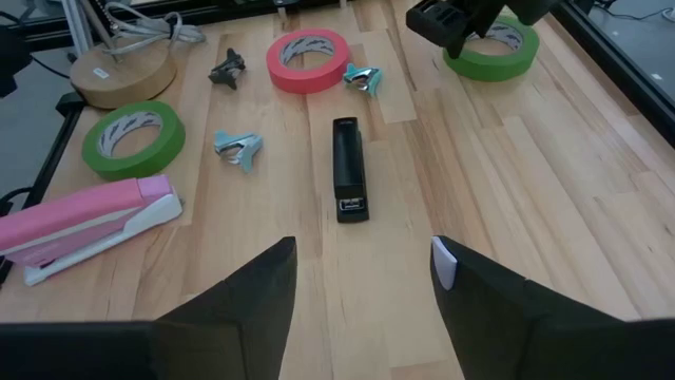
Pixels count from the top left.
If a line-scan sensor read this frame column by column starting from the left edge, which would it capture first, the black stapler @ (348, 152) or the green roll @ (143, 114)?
The green roll.
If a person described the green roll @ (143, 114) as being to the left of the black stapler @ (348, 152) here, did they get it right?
Yes.
